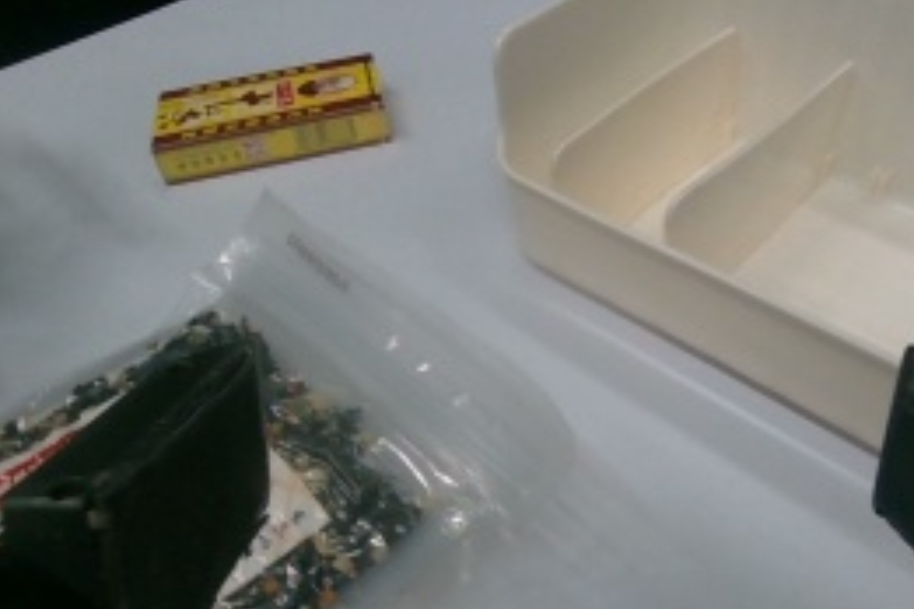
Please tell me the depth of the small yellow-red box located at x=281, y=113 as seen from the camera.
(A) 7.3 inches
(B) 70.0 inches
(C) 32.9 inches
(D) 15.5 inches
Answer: (D) 15.5 inches
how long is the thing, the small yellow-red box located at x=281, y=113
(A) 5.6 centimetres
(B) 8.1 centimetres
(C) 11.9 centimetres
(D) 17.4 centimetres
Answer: (C) 11.9 centimetres
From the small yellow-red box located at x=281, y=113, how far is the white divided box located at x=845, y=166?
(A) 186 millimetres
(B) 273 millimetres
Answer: (B) 273 millimetres
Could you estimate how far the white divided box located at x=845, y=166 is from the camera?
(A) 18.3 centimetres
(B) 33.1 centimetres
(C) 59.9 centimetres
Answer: (B) 33.1 centimetres
